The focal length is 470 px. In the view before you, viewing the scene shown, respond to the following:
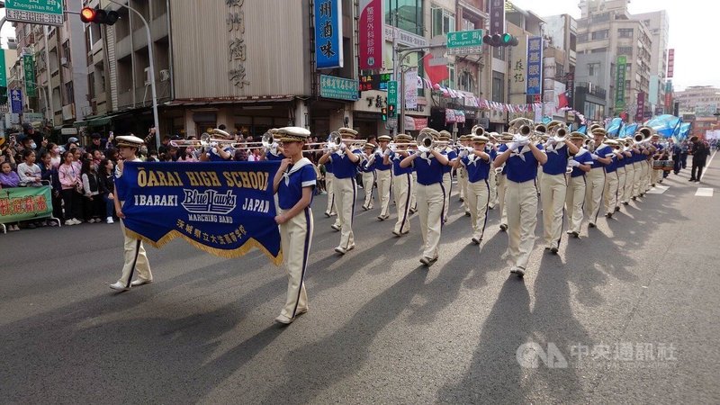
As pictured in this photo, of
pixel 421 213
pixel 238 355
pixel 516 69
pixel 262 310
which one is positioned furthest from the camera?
pixel 516 69

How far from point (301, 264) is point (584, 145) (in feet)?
23.1

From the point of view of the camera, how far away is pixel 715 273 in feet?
20.8

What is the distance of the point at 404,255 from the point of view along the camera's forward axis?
24.8ft

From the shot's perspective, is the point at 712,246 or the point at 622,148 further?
the point at 622,148

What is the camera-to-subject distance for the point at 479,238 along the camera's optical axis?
27.5ft

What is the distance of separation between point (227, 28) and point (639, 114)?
68.1 metres

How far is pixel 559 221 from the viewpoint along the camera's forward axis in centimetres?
761

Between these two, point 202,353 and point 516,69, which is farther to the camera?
point 516,69

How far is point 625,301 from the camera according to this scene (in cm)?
525

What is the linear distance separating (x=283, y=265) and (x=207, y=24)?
19466 mm

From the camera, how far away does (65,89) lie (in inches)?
1631

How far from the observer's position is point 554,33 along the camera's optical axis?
185 ft

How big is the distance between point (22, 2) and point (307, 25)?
1113 centimetres

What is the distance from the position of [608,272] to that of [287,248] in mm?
4513

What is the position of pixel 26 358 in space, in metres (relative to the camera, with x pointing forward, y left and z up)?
(4.01, 2.86, -1.34)

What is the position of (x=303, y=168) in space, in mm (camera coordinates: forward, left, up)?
(4691, 565, 339)

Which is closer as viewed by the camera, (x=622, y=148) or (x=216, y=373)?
(x=216, y=373)

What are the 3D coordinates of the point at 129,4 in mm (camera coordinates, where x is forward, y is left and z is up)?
(27594, 13633, 11719)

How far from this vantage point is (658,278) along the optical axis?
612 cm

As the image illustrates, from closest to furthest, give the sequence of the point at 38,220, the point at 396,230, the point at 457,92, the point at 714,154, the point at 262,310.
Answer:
the point at 262,310, the point at 396,230, the point at 38,220, the point at 457,92, the point at 714,154

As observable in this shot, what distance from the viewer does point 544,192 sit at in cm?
782

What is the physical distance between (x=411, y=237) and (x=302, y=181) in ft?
15.4
